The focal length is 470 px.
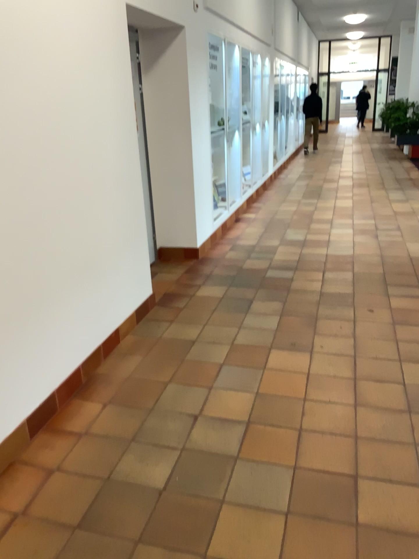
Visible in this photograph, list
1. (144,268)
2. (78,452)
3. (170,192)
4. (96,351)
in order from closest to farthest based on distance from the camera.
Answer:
(78,452) → (96,351) → (144,268) → (170,192)

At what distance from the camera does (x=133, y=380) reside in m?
2.68

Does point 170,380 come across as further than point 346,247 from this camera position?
No

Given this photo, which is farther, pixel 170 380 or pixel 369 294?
pixel 369 294

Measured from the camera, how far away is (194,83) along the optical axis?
422 centimetres

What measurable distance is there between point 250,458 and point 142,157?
2.60 m

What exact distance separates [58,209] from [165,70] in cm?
238

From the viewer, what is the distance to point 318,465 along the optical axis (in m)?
1.99

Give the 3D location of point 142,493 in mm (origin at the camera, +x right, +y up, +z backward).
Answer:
(-269, -887, -1882)

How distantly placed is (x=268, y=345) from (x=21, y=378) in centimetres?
150

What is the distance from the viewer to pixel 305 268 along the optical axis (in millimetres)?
4281

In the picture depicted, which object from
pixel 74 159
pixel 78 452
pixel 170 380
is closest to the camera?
pixel 78 452

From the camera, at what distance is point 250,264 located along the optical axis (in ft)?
14.7

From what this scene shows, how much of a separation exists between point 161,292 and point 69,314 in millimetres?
1401

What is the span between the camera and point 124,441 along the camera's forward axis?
7.18 feet

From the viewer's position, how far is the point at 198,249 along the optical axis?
4.88 meters

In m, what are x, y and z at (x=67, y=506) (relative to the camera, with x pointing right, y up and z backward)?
(-0.55, -0.92, -1.84)

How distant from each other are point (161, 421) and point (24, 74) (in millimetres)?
1729

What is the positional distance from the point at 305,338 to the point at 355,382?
0.55 meters

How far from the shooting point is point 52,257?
7.70ft

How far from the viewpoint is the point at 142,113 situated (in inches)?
171

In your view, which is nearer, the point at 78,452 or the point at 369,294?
the point at 78,452

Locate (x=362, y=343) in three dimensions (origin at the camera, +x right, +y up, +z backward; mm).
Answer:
(972, -439, -2951)
